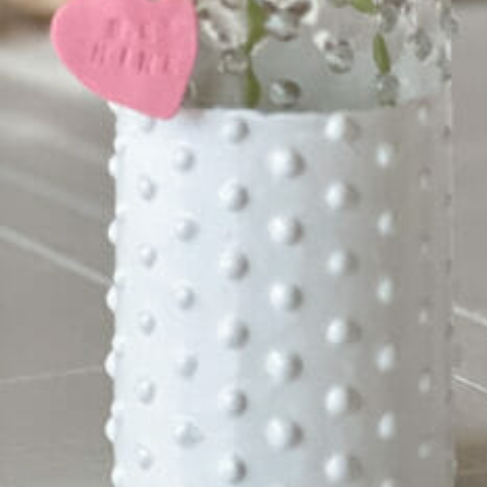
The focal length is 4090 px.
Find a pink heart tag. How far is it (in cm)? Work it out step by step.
Position in the image: (130, 42)
Endpoints: (63, 5), (187, 76)
Apparent size = √((187 - 63)² + (76 - 5)²) = 143 px
True size ≈ 2.7 cm
Distance from the camera = focal length × true size / apparent size = 4090 × 2.7 / 143 = 77.2 cm
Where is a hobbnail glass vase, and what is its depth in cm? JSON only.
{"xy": [291, 136], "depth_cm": 78.8}
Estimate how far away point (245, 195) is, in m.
0.789
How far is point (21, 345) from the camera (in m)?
0.937
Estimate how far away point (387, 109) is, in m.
0.796
